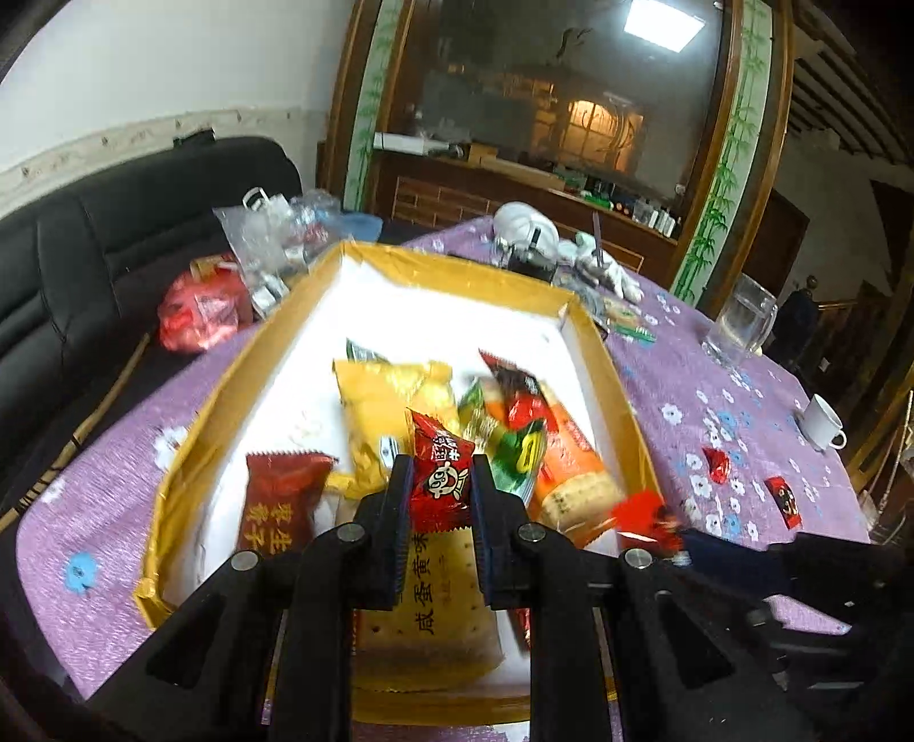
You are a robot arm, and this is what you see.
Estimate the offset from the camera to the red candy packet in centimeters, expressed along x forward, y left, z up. 10.6, -0.1, -3.1
